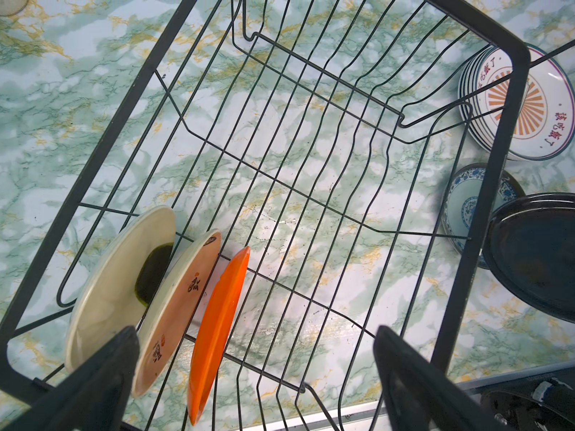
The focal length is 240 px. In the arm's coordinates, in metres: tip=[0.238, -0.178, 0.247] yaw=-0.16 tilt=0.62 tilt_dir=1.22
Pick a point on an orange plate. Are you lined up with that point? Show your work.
Orange plate: at (219, 315)
Where the gripper would land if lowered straight down: (234, 283)
Gap right in the picture ≈ -0.012 m
Gap up in the picture ≈ -0.020 m
Picture right, in the arm's axes = (cos(yaw), sin(yaw)) = (cos(-0.16), sin(-0.16)) = (0.987, -0.159)
Picture up, in the arm's axes = (-sin(yaw), cos(yaw)) = (0.159, 0.987)
Move = gap right · picture right + gap up · picture up = -0.012 · (0.987, -0.159) + (-0.020) · (0.159, 0.987) = (-0.015, -0.018) m
Goal = tip + move = (0.238, -0.178) + (-0.015, -0.018) = (0.223, -0.196) m
Length of the move = √((-0.015)² + (-0.018)²) = 0.023 m
Lined up (within 0.02 m)? 0.023 ≥ 0.02, so no
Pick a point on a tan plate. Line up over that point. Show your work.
Tan plate: at (109, 306)
Where the gripper would land if lowered straight down: (234, 283)
Gap right in the picture ≈ -0.108 m
Gap up in the picture ≈ -0.019 m
Picture right, in the arm's axes = (cos(yaw), sin(yaw)) = (cos(-0.16), sin(-0.16)) = (0.987, -0.159)
Picture up, in the arm's axes = (-sin(yaw), cos(yaw)) = (0.159, 0.987)
Move = gap right · picture right + gap up · picture up = -0.108 · (0.987, -0.159) + (-0.019) · (0.159, 0.987) = (-0.110, -0.002) m
Goal = tip + move = (0.238, -0.178) + (-0.110, -0.002) = (0.128, -0.180) m
Length of the move = √((-0.110)² + (-0.002)²) = 0.110 m
Lined up before moving (within 0.02 m)? 0.110 ≥ 0.02, so no
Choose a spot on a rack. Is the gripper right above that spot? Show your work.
Rack: at (334, 78)
Where the gripper would land if lowered straight down: (234, 283)
Gap right in the picture ≈ 0.160 m
Gap up in the picture ≈ 0.263 m
Picture right, in the arm's axes = (cos(yaw), sin(yaw)) = (cos(-0.16), sin(-0.16)) = (0.987, -0.159)
Picture up, in the arm's axes = (-sin(yaw), cos(yaw)) = (0.159, 0.987)
Move = gap right · picture right + gap up · picture up = 0.160 · (0.987, -0.159) + 0.263 · (0.159, 0.987) = (0.200, 0.234) m
Goal = tip + move = (0.238, -0.178) + (0.200, 0.234) = (0.438, 0.056) m
Length of the move = √(0.200² + 0.234²) = 0.308 m
Lined up (within 0.02 m)? 0.308 ≥ 0.02, so no
